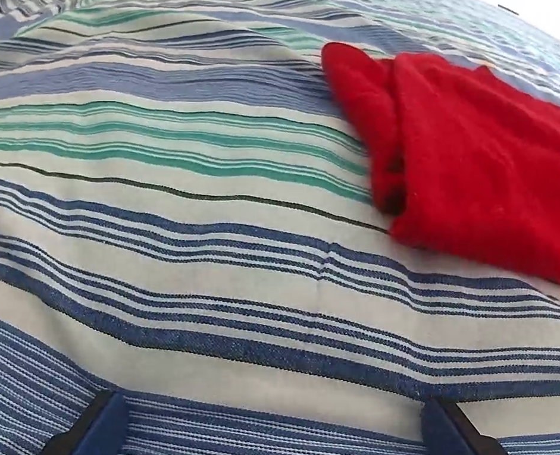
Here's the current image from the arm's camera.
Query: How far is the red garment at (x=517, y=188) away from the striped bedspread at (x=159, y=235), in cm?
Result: The straight-line distance between the red garment at (x=517, y=188) and the striped bedspread at (x=159, y=235) is 15.8 cm.
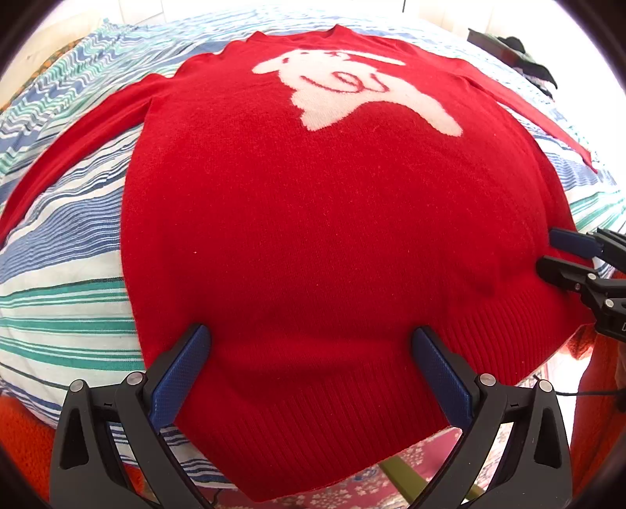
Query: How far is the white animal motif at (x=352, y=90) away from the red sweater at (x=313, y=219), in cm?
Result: The straight-line distance between the white animal motif at (x=352, y=90) and the red sweater at (x=313, y=219) is 12.1 cm.
